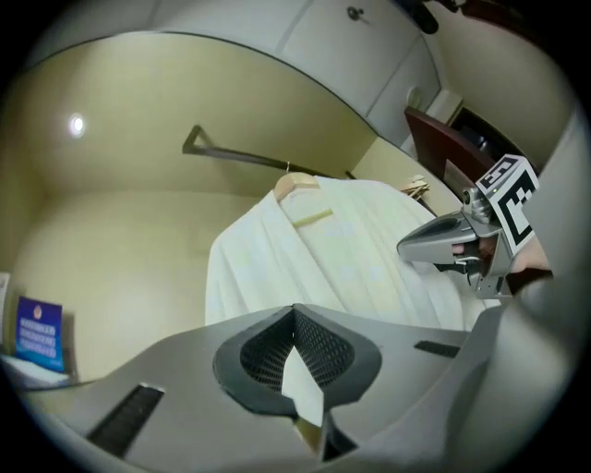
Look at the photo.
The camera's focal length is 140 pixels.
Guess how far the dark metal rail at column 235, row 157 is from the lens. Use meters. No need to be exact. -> roughly 0.33 m
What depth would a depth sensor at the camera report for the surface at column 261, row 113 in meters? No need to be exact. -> roughly 0.41 m
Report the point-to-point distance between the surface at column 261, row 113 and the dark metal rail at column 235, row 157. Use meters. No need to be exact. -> roughly 0.25 m
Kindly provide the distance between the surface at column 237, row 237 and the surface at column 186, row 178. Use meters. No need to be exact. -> roughly 0.45 m
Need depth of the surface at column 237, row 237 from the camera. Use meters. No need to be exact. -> roughly 0.28 m
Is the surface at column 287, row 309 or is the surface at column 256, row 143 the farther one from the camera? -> the surface at column 256, row 143
